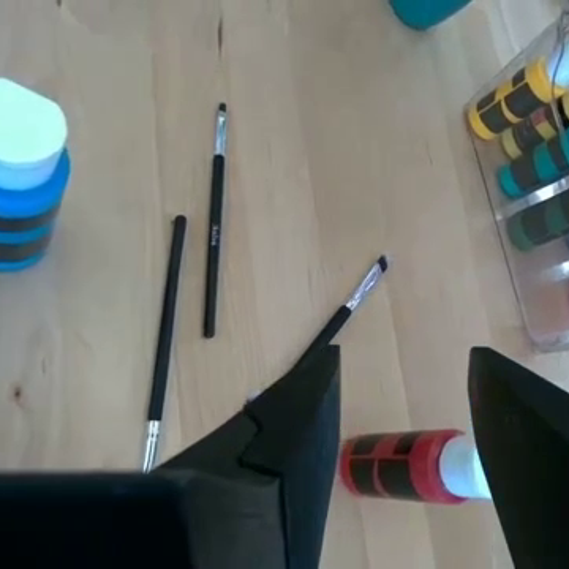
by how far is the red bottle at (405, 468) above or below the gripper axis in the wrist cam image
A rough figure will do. Shift 0.11 metres down to line up.
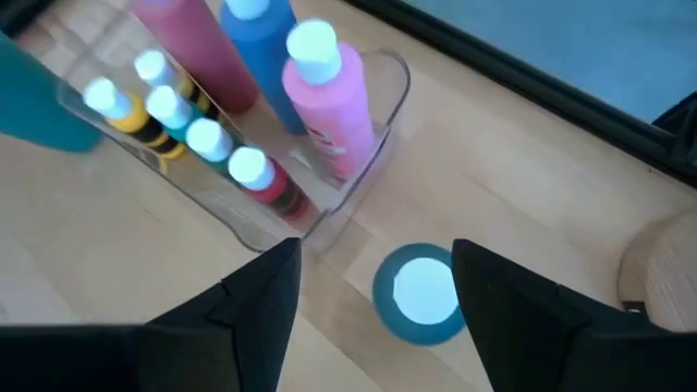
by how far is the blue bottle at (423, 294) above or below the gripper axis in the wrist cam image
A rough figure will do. Shift 0.04 metres down to line up.
